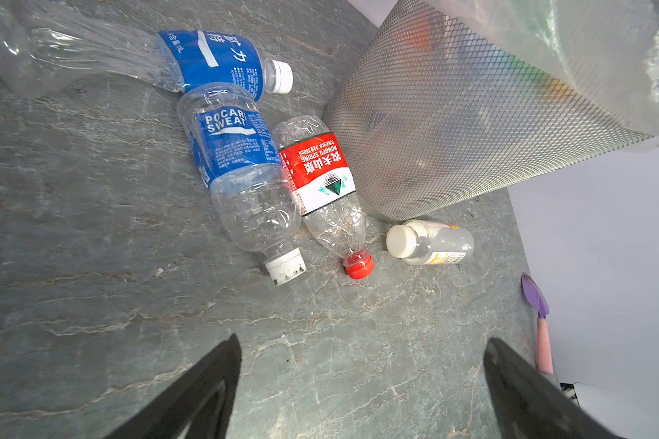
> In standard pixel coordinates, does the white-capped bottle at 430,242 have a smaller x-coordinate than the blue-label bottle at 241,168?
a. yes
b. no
b. no
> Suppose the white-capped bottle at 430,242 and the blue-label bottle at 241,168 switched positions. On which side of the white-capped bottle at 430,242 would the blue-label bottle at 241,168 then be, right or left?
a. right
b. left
a. right
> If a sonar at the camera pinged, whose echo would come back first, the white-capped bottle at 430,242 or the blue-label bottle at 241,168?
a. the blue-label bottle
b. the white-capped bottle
a. the blue-label bottle
